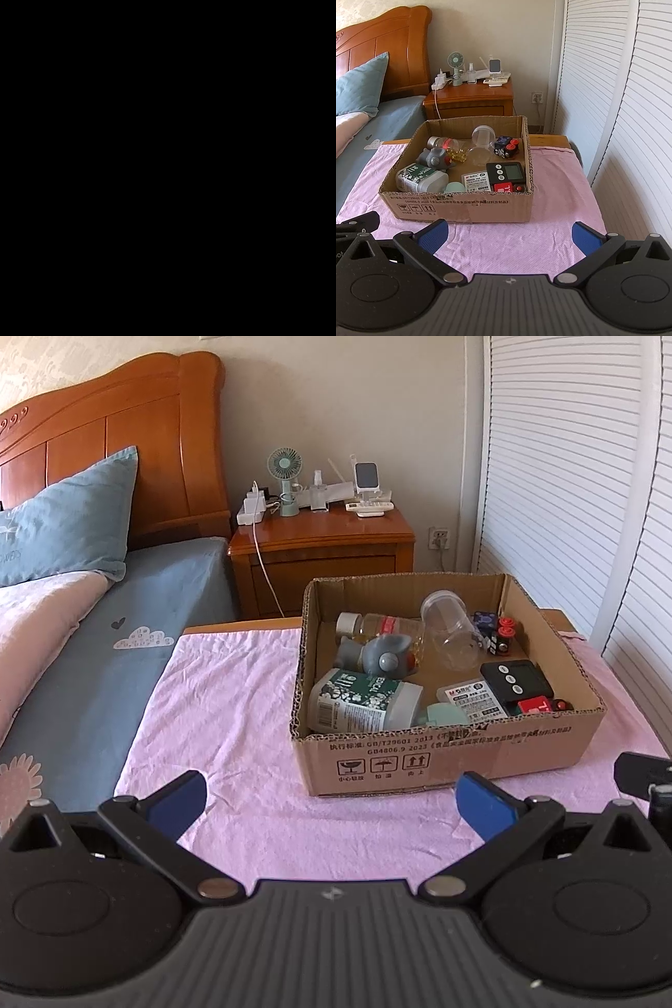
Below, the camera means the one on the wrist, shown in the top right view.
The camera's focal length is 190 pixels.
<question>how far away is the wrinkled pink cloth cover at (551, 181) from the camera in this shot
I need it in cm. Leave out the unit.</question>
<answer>38.7</answer>
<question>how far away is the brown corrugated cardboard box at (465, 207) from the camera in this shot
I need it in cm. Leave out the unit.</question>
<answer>28.2</answer>
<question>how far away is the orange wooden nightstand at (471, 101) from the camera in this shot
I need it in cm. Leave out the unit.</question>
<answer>92.8</answer>
